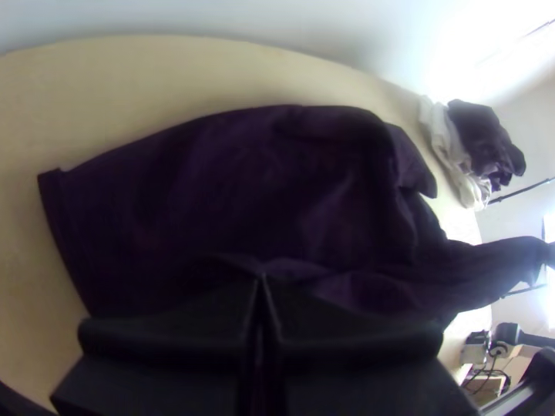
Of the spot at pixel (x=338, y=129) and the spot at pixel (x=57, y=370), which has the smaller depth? the spot at pixel (x=57, y=370)
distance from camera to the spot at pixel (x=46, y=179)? 0.150m
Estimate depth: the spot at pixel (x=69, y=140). 0.178m
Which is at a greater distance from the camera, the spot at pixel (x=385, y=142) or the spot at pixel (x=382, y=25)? the spot at pixel (x=382, y=25)
